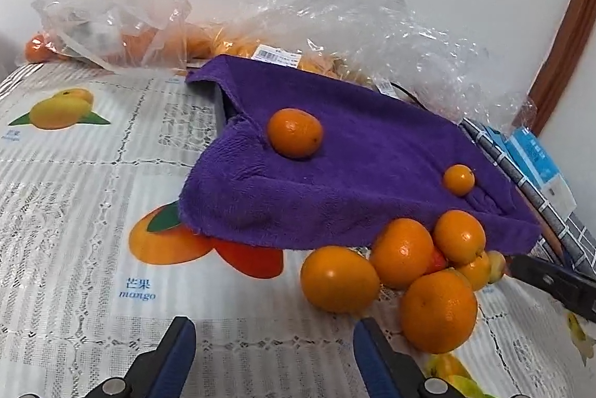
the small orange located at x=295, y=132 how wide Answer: 4.1 cm.
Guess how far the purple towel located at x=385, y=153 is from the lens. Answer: 29.5 cm.
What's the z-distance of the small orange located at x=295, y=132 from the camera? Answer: 21.6 cm.
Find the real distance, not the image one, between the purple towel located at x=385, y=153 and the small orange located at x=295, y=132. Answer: 12.4 cm.
